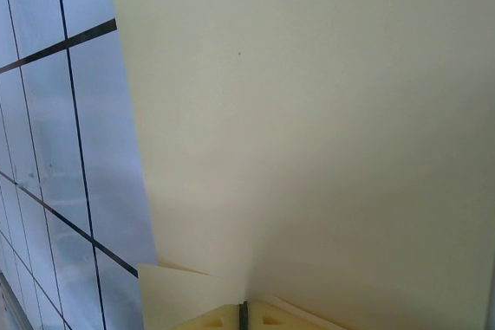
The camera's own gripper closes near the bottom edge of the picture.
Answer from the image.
[INFO] finger alignment to the paper at pixel (322, 126) (inches; count right and down as positive): (0.6, -2.2)
